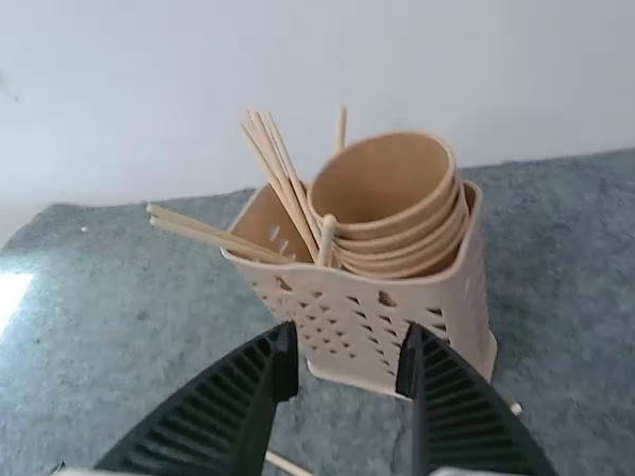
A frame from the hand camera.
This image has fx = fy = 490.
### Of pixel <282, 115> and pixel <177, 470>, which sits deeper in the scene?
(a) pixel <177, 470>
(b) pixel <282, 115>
(b)

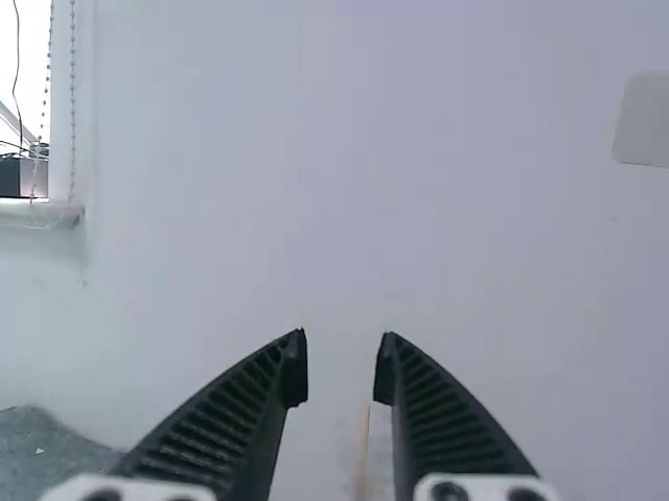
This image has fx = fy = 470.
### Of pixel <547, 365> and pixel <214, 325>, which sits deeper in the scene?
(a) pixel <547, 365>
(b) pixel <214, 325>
(b)

